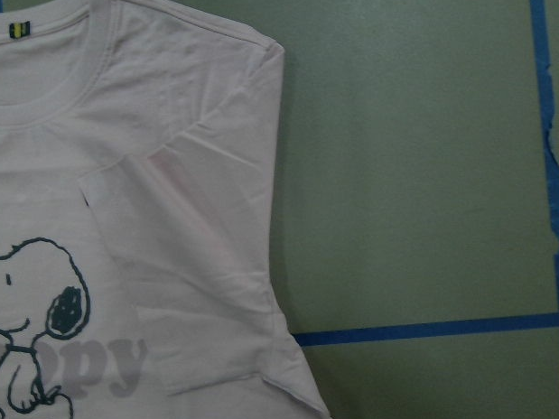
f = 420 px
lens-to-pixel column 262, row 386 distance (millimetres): 307
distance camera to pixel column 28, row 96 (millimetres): 321
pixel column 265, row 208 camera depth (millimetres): 306
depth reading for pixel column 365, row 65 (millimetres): 303
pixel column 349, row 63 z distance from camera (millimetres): 304
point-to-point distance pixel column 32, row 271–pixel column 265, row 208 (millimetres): 186
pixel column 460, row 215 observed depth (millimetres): 298
